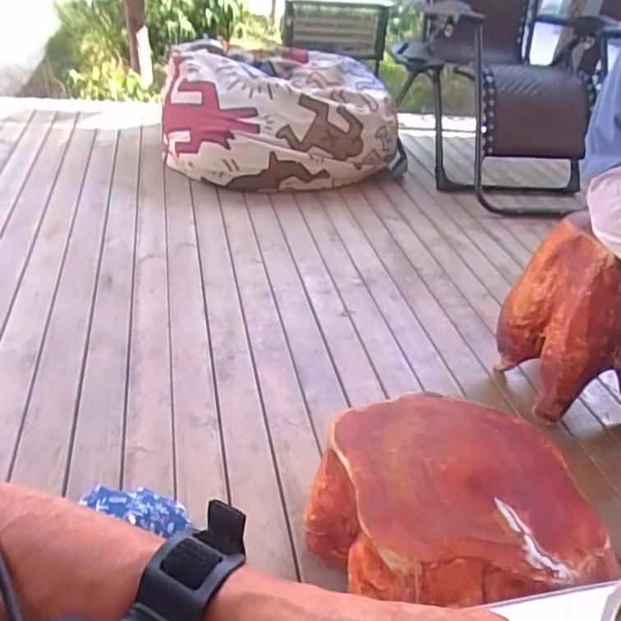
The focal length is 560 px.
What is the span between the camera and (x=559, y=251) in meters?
1.048

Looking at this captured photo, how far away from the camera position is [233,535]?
0.265 metres

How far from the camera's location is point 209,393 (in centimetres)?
108.0

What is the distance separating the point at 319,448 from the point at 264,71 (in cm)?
127.5

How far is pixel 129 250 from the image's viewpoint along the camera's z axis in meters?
1.466

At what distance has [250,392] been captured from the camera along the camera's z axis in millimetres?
1098

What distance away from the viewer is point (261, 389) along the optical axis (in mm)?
1103

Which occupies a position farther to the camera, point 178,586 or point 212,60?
point 212,60

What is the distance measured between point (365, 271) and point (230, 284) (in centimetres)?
38.2

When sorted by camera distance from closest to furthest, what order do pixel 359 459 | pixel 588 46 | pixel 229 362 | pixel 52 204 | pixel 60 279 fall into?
pixel 359 459
pixel 229 362
pixel 60 279
pixel 52 204
pixel 588 46

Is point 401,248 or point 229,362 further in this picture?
point 401,248

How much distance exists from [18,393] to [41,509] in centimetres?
84.1

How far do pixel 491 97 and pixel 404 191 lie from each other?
420 millimetres

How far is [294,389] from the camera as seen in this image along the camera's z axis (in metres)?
1.116

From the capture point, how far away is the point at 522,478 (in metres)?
0.600

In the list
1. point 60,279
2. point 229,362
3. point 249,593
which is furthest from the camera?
point 60,279

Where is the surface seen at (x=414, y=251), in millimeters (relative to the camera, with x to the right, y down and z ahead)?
(304, -172, 1635)

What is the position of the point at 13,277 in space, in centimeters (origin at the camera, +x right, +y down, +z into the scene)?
(-70.9, -7.9, 133.3)

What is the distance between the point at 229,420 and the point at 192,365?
175 millimetres

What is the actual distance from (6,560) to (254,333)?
99.6cm

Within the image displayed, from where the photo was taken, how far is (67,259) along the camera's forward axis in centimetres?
142.6

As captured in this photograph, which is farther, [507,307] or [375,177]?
[375,177]

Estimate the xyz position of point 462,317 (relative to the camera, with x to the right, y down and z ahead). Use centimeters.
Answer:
(37.2, 1.7, 137.1)
